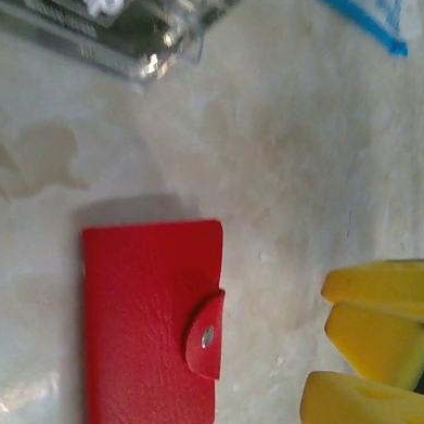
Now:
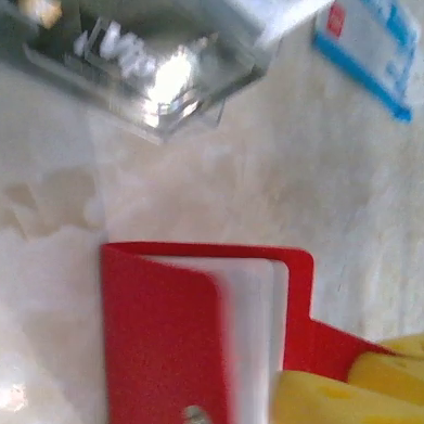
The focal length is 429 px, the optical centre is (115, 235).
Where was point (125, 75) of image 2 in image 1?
[92, 13]
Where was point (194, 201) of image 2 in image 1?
[185, 151]
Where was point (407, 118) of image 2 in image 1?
[403, 53]
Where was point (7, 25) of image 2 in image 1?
out of view
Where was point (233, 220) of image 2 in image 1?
[229, 170]
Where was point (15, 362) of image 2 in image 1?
[12, 331]
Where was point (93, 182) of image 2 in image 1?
[74, 137]
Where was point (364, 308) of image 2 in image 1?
[376, 254]
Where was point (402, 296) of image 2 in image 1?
[414, 240]
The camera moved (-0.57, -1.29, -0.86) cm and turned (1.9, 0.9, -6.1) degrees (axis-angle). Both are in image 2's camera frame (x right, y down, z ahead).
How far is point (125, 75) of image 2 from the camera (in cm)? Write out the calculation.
Match in image 1: (92, 13)
Lens distortion: small
Without the rotation = (92, 13) rotated by (-1.9, -0.9, 6.1) degrees = (108, 29)
Shift in y = 29 - 75 = -46 px
Pixels from centre = 29 - 235 = -206 px
Depth = (focal length · move down - pixels from centre · move ahead) / shift = (429 · (-1.29) - (-206) · (-0.86)) / (-46) = (-553.41 - 177.16) / (-46) = -730.57 / (-46) = 15.9 cm
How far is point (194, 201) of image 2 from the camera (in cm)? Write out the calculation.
Match in image 1: (185, 151)
Lens distortion: small
Without the rotation = (185, 151) rotated by (-1.9, -0.9, 6.1) degrees = (185, 173)
Shift in y = 173 - 201 = -28 px
Pixels from centre = 173 - 235 = -62 px
Depth = (focal length · move down - pixels from centre · move ahead) / shift = (429 · (-1.29) - (-62) · (-0.86)) / (-28) = (-553.41 - 53.32) / (-28) = -606.73 / (-28) = 21.7 cm
